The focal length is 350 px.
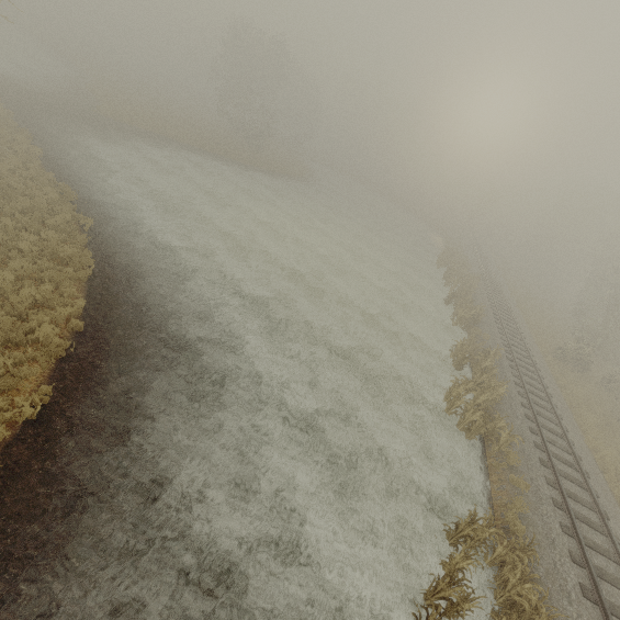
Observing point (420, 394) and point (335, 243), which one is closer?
point (420, 394)

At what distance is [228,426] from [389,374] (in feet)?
28.0

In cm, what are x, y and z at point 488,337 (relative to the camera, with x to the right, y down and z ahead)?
(1206, 187, 2313)

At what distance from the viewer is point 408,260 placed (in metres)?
34.8

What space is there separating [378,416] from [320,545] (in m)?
5.74

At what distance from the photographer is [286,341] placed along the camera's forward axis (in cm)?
1519

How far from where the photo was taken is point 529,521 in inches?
432

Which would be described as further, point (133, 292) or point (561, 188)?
point (561, 188)

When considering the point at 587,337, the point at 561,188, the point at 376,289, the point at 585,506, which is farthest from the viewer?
the point at 561,188

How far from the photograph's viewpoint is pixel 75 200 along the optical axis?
58.2ft

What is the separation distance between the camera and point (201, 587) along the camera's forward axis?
7008 millimetres

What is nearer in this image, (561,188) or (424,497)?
(424,497)

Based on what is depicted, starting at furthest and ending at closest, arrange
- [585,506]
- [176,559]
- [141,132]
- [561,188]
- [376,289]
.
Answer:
[561,188] > [141,132] > [376,289] > [585,506] > [176,559]

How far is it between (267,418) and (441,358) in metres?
12.6

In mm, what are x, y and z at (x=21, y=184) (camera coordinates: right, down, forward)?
(-12607, -5454, 16037)

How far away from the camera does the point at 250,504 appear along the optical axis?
346 inches

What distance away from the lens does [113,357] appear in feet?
35.4

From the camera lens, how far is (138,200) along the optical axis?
68.6 feet

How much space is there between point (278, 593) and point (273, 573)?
1.24ft

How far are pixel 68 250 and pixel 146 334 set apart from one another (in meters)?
4.61
